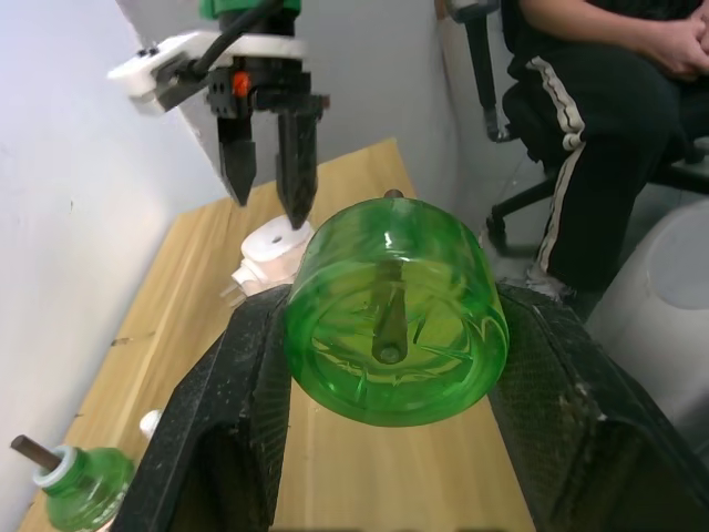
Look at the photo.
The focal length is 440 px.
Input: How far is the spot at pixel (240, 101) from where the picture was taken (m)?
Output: 0.235
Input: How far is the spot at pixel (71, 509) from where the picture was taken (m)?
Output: 0.218
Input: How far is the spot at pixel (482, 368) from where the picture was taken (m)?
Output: 0.080
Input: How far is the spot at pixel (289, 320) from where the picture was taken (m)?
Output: 0.080
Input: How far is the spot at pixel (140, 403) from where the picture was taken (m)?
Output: 0.299
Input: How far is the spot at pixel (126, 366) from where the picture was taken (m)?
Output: 0.338
